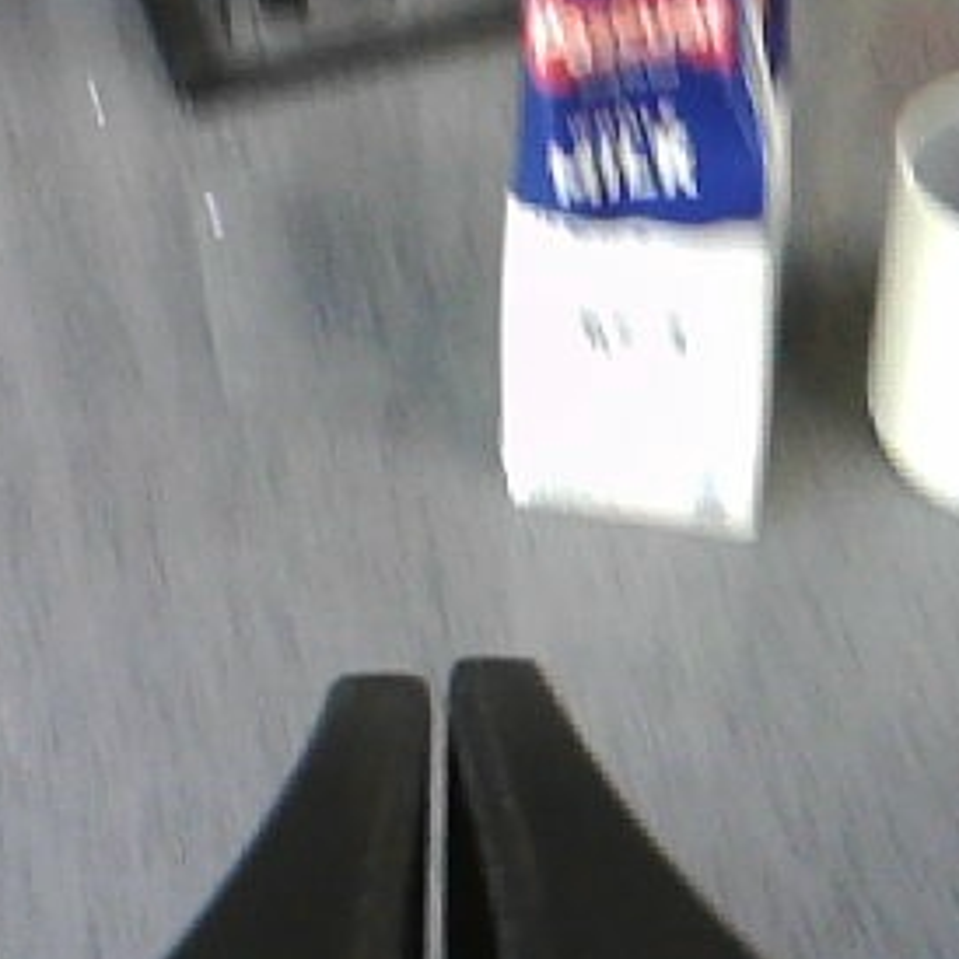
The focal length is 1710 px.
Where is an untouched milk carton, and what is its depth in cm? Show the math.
Pixel: (645, 215)
Edge pixels: (523, 132), (785, 151)
Apparent size = sqrt((785 - 523)**2 + (151 - 132)**2) = 263 px
True size ~ 6.7 cm
Distance = focal length * true size / apparent size = 1710 * 6.7 / 263 = 43.6 cm
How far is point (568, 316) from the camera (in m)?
0.47
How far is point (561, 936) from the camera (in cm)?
7.9
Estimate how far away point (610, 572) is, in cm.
50.6
